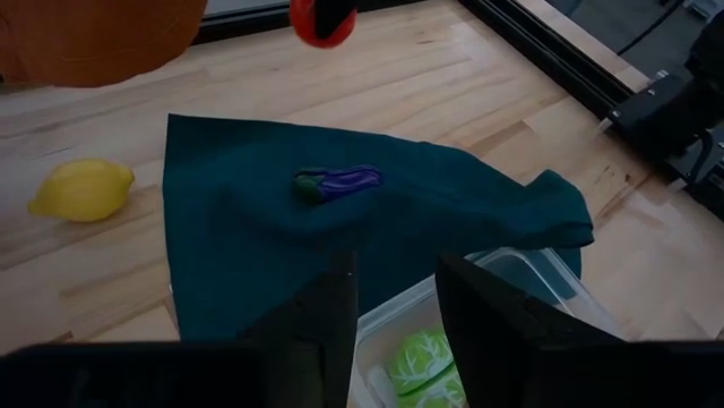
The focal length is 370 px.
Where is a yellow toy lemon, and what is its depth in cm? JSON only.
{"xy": [82, 194], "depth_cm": 24.1}
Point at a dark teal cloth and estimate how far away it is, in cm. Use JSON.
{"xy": [250, 239], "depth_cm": 27.7}
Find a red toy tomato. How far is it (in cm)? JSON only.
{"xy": [306, 17], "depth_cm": 28.9}
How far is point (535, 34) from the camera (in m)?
0.549
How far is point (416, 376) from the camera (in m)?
0.217
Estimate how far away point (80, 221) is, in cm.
25.2
